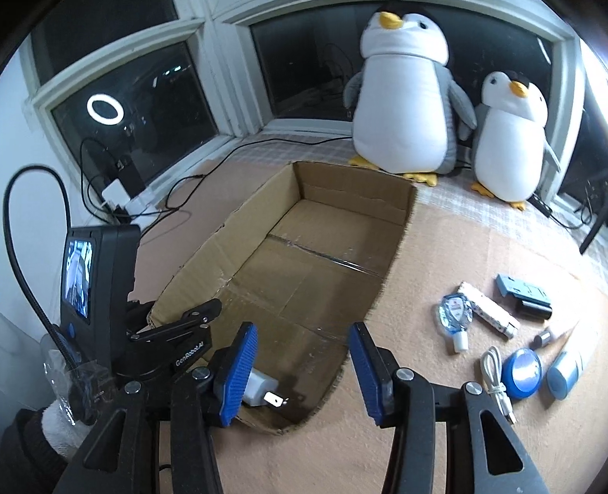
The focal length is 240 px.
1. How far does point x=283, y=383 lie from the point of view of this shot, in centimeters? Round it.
18 cm
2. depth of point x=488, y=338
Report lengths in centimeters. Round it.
17 cm
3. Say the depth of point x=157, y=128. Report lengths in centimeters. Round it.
44 cm
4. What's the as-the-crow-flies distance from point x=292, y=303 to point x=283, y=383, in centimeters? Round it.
8 cm
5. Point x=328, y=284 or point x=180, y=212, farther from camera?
point x=180, y=212
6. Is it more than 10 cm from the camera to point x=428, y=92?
yep
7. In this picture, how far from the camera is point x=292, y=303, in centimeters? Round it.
23 cm
